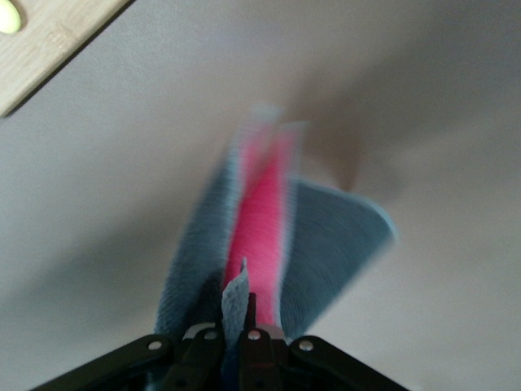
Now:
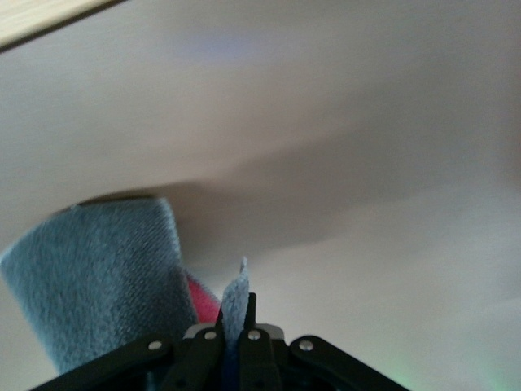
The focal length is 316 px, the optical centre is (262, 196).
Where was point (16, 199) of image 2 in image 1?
[230, 63]
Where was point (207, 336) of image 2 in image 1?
on the gripper
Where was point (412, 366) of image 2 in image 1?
out of view
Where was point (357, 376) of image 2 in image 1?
on the gripper
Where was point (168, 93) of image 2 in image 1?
out of view
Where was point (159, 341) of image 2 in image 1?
on the gripper
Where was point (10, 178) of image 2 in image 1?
[227, 41]
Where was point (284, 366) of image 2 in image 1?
on the gripper
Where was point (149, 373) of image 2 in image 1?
on the gripper
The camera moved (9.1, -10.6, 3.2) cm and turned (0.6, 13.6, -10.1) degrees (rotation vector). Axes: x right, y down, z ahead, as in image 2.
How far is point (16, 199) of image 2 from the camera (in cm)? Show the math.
Same point in image 1: (230, 63)
Lens distortion: small
Corrected for the turn = (230, 63) rotated by (-0.6, -13.6, 10.1) degrees = (177, 51)
Parallax in x = 177 - 16 = 161 px
Pixels from centre = 177 - 262 = -85 px
Depth = (focal length * move right - pixels from centre * move ahead) / parallax = (316 * 9.1 - (-85) * 3.2) / 161 = (2875.6 - (-272)) / 161 = 3147.6 / 161 = 19.6 cm
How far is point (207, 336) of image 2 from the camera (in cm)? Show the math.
Same point in image 1: it moves with the camera, so can't triangulate
Depth ≈ 11.6 cm
